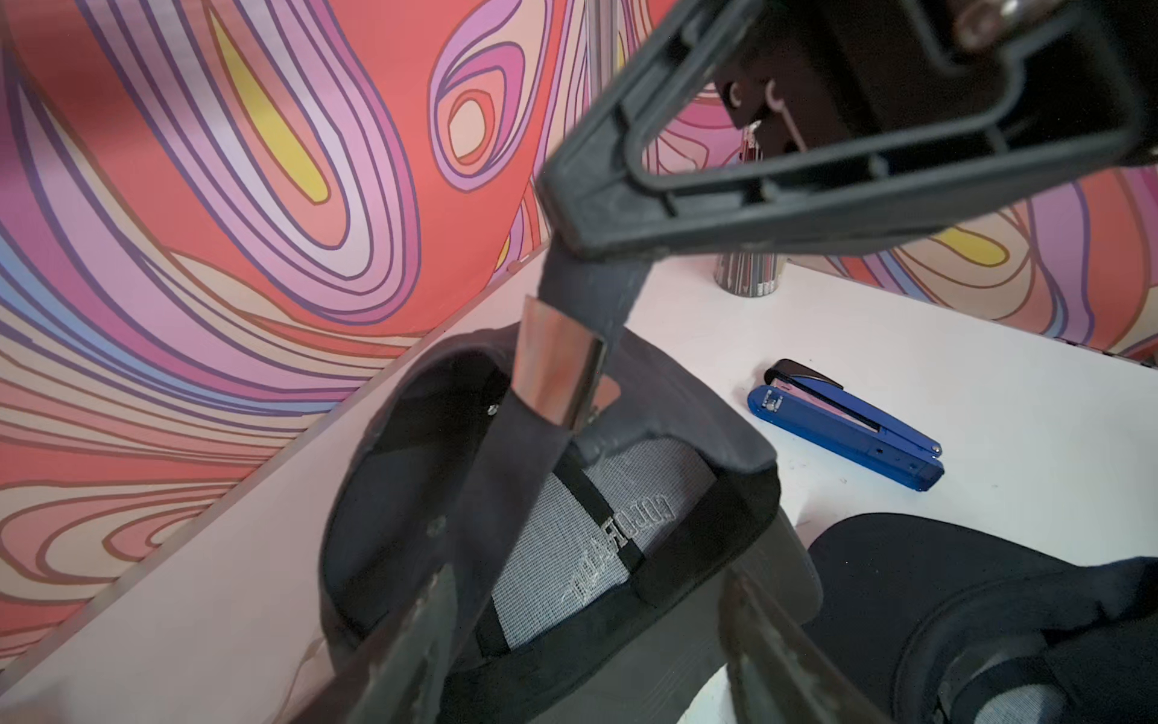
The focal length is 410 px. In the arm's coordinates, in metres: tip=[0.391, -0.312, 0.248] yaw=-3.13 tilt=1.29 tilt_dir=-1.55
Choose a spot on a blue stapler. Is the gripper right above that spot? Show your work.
Blue stapler: pixel (798, 398)
Where the gripper would land: below the picture
Gap right in the picture ≈ 0.193 m
Gap up in the picture ≈ 0.217 m
Picture right, in the arm's axes = (cos(yaw), sin(yaw)) = (cos(-3.13), sin(-3.13)) = (-1.000, -0.012)
Picture up, in the arm's axes = (-sin(yaw), cos(yaw)) = (0.012, -1.000)
Move = gap right × picture right + gap up × picture up = 0.193 × (-1.000, -0.012) + 0.217 × (0.012, -1.000) = (-0.190, -0.219) m
Target = tip + move = (0.391, -0.312) + (-0.190, -0.219) = (0.201, -0.531) m
Length of the move = √((-0.190)² + (-0.219)²) = 0.290 m
Lined up (within 0.02 m)? 0.290 ≥ 0.02, so no
